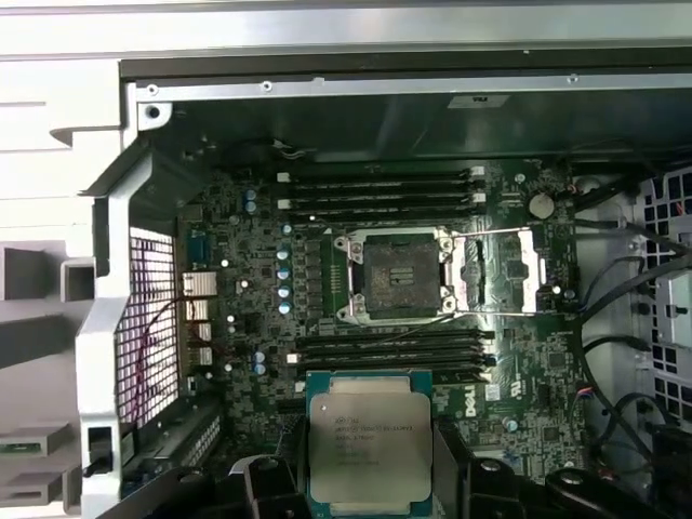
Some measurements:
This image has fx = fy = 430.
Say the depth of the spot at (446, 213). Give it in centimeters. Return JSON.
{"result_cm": 33.7}

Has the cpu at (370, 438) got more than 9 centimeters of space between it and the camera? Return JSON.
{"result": true}

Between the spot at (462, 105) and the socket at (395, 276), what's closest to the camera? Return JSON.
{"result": "spot at (462, 105)"}

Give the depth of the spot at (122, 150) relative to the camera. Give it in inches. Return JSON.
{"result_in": 7.3}

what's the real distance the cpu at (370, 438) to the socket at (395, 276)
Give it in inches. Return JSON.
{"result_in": 7.7}

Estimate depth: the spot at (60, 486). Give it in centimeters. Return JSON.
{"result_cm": 32.8}

